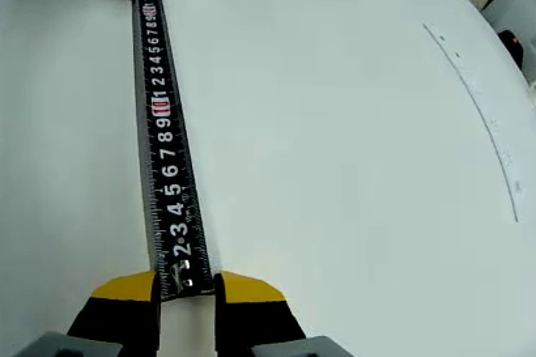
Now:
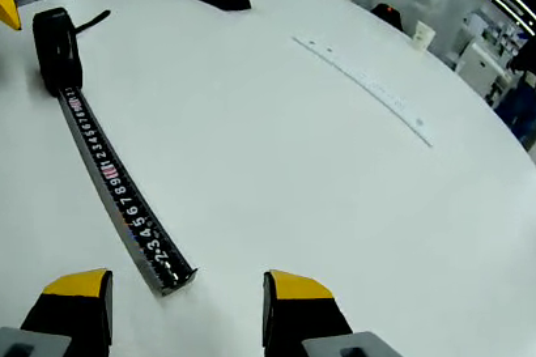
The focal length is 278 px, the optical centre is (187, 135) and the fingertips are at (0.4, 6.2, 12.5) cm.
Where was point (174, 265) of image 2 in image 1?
[194, 269]
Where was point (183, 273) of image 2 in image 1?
[200, 285]
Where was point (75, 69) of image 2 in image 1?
out of view
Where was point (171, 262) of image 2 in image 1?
[193, 262]
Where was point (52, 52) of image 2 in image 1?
out of view
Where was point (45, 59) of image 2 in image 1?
out of view
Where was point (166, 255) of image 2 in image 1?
[189, 251]
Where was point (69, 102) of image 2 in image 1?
[143, 8]
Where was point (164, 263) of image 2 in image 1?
[181, 261]
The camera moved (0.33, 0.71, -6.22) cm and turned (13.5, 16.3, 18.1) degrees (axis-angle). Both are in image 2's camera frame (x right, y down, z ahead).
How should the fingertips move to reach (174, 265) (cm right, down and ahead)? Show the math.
Match in image 1: (194, 269)
Lens distortion: large, but it mostly cancels out here
Without the rotation = (194, 269) rotated by (-13.5, -16.3, -18.1) degrees = (170, 366)
Shift in y = 366 - 265 = 101 px
Pixels from centre = 366 - 135 = 231 px
Depth = (focal length * move down - pixels from centre * move ahead) / shift = (278 * 0.71 - 231 * (-6.22)) / 101 = (197.38 - (-1436.82)) / 101 = 1634.2 / 101 = 16.2 cm
Right of the camera ~ -0.8 cm
Down from the camera ~ 8.2 cm
From the fingertips = (right, down, depth) - fingertips = (-0.8, 8.2, 16.2) - (0.4, 6.2, 12.5) = (-1.2, 2.0, 3.7) cm
Between the fingers? no
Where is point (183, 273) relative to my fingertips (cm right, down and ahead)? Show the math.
Match in image 1: (200, 285)
Lens distortion: large, but it mostly cancels out here
Without the rotation = (200, 285) rotated by (-13.5, -16.3, -18.1) degrees = (183, 383)
Shift in y = 383 - 273 = 110 px
Pixels from centre = 383 - 135 = 248 px
Depth = (focal length * move down - pixels from centre * move ahead) / shift = (278 * 0.71 - 248 * (-6.22)) / 110 = (197.38 - (-1542.56)) / 110 = 1739.94 / 110 = 15.8 cm
Right of the camera ~ -0.3 cm
Down from the camera ~ 8.6 cm
From the fingertips = (right, down, depth) - fingertips = (-0.3, 8.6, 15.8) - (0.4, 6.2, 12.5) = (-0.7, 2.4, 3.3) cm
Between the fingers? no
